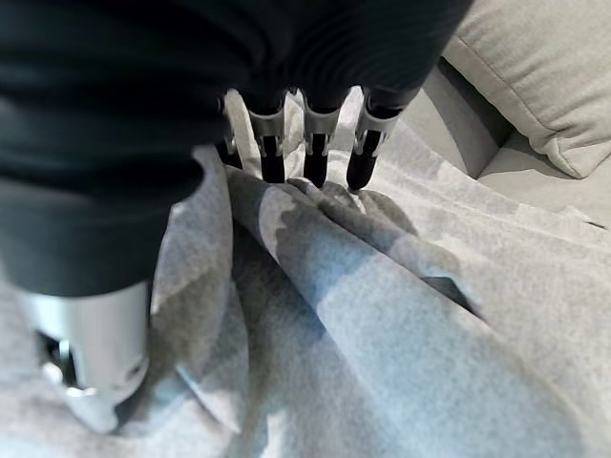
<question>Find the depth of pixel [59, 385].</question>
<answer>approximately 6.5 cm</answer>
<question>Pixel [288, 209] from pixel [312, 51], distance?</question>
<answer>approximately 6.4 cm</answer>
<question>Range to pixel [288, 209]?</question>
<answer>approximately 12.4 cm</answer>
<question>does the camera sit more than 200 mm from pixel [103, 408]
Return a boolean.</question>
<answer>false</answer>
